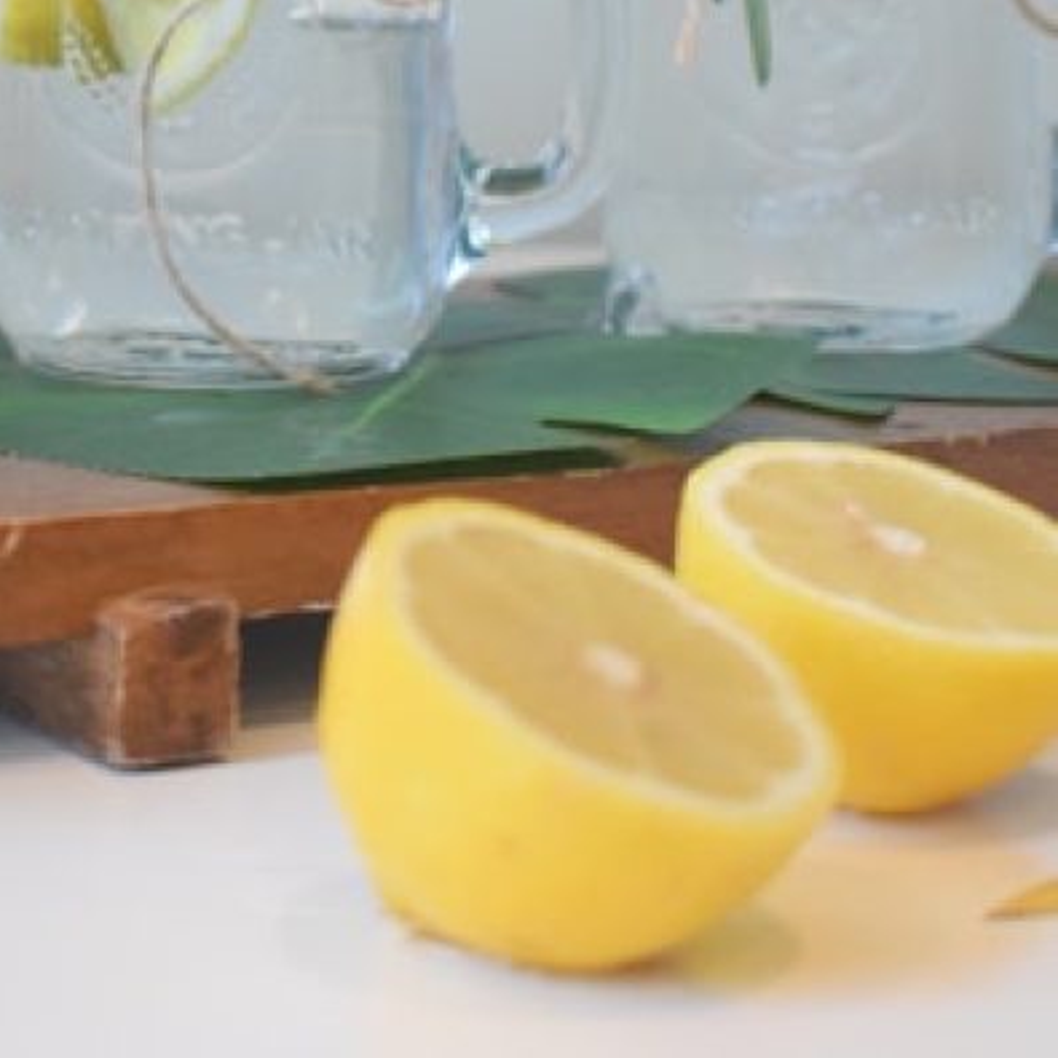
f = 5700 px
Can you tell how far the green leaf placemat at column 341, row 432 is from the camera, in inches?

Relative to the camera, the green leaf placemat at column 341, row 432 sits at a depth of 34.0 inches.

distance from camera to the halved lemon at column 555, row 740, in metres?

From the viewpoint of this photo, the halved lemon at column 555, row 740 is 0.706 metres away.

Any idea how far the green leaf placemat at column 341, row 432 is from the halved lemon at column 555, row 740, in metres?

The estimated distance from the halved lemon at column 555, row 740 to the green leaf placemat at column 341, row 432 is 0.162 metres.

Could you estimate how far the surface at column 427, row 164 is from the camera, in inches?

Seen from the camera, the surface at column 427, row 164 lies at a depth of 36.7 inches.

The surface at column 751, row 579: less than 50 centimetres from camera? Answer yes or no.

No

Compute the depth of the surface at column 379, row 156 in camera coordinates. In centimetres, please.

Relative to the camera, the surface at column 379, row 156 sits at a depth of 92.3 centimetres.

